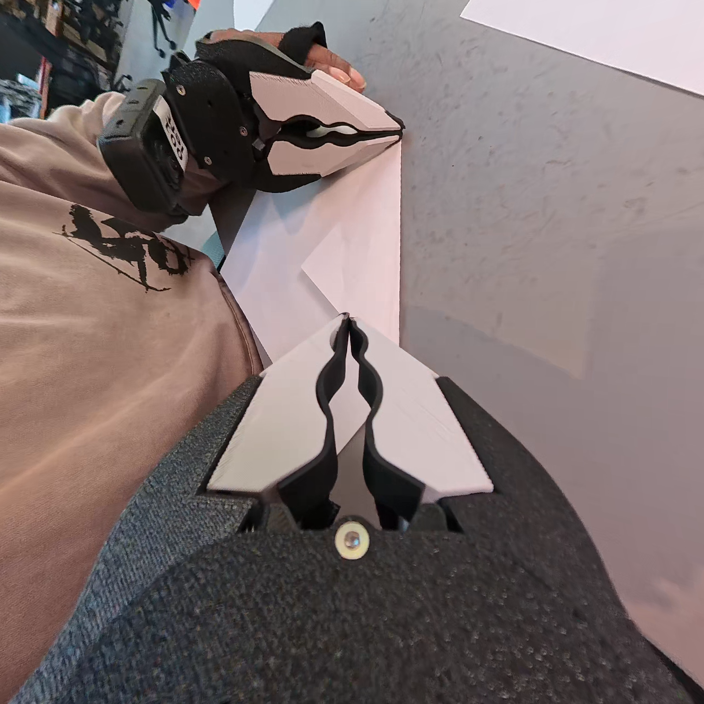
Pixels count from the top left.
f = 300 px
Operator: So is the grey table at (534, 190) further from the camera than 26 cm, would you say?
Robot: No
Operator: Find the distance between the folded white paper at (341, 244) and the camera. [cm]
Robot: Around 23.7 cm
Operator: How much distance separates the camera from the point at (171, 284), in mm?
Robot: Around 343 mm
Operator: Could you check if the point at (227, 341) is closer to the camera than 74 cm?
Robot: Yes
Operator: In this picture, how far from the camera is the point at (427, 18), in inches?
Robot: Around 8.0 in
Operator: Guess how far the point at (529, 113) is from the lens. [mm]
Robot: Around 156 mm
